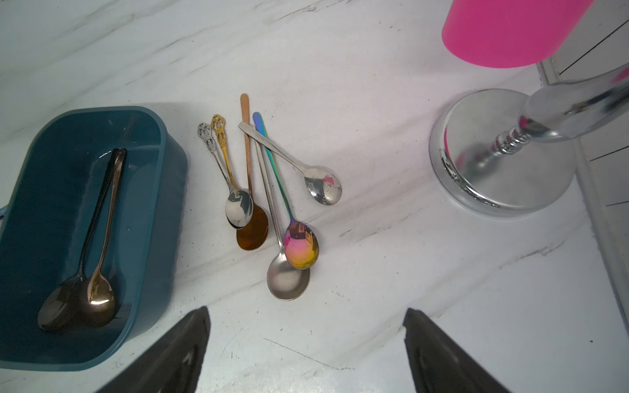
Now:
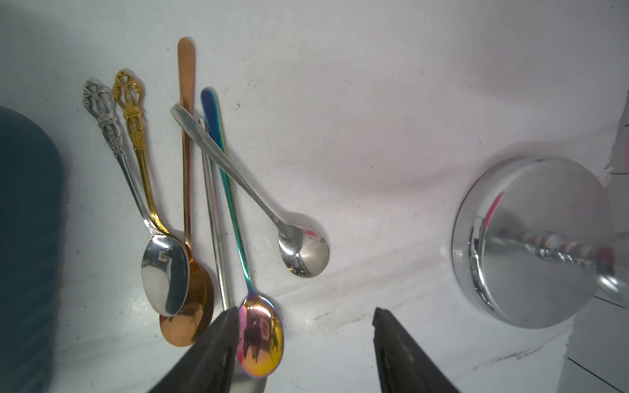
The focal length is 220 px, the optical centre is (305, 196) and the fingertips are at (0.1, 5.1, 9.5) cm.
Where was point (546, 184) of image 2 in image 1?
[480, 105]
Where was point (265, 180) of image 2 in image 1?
[292, 151]
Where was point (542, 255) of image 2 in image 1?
[506, 152]
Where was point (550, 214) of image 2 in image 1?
[492, 121]
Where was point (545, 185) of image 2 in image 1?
[479, 105]
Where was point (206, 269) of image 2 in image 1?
[263, 209]
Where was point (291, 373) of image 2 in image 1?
[330, 281]
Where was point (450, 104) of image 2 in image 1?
[399, 84]
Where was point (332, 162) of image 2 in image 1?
[331, 132]
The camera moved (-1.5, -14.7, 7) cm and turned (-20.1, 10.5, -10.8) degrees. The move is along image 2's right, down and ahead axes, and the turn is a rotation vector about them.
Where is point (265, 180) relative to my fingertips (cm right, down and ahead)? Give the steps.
In image 1: (292, 151)
Lens distortion: small
With the camera's turn undone = (292, 151) rotated by (20.1, -10.5, 10.8) degrees = (264, 52)
Shift in y = 52 − 180 = -128 px
Pixels from centre = 52 − 196 = -144 px
Depth = (focal length × move down − pixels from centre × move ahead) ÷ shift = (220 × (-14.7) − (-144) × 7) ÷ (-128) = (-3234 − (-1008)) ÷ (-128) = -2226 ÷ (-128) = 17.4 cm
Right of the camera ≈ -3.2 cm
Down from the camera ≈ -1.1 cm
From the fingertips = (right, down, depth) − fingertips = (-3.2, -1.1, 17.4) − (0.1, 5.1, 9.5) = (-3.3, -6.2, 7.9) cm
Between the fingers? no
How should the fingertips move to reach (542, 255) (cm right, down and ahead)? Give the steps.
In image 1: (506, 152)
Lens distortion: small
With the camera's turn undone = (506, 152) rotated by (20.1, -10.5, 10.8) degrees = (468, 112)
Shift in y = 112 − 255 = -143 px
Pixels from centre = 112 − 196 = -84 px
Depth = (focal length × move down − pixels from centre × move ahead) ÷ shift = (220 × (-14.7) − (-84) × 7) ÷ (-143) = (-3234 − (-588)) ÷ (-143) = -2646 ÷ (-143) = 18.5 cm
Right of the camera ≈ 19.9 cm
Down from the camera ≈ 4.7 cm
From the fingertips = (right, down, depth) − fingertips = (19.9, 4.7, 18.5) − (0.1, 5.1, 9.5) = (19.8, -0.4, 9.0) cm
Between the fingers? no
